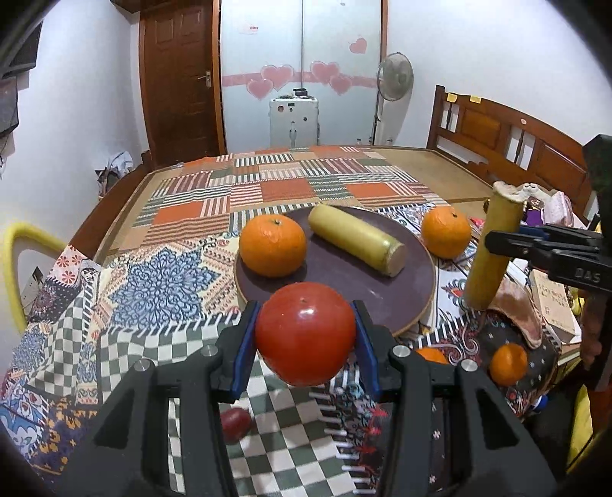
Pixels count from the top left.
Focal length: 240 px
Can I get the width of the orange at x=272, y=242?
6.1 cm.
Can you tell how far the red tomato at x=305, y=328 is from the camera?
8.6 cm.
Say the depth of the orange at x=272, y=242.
19.7 cm.
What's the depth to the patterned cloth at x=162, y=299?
20.9 cm.
